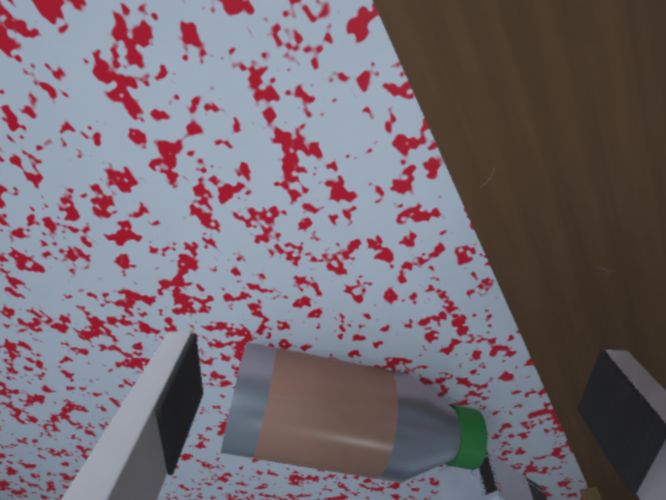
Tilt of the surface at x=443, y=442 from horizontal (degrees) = 50
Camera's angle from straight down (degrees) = 36
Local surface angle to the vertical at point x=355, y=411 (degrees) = 29
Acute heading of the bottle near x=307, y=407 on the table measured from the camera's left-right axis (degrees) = 14
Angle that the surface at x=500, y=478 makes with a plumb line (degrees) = 1
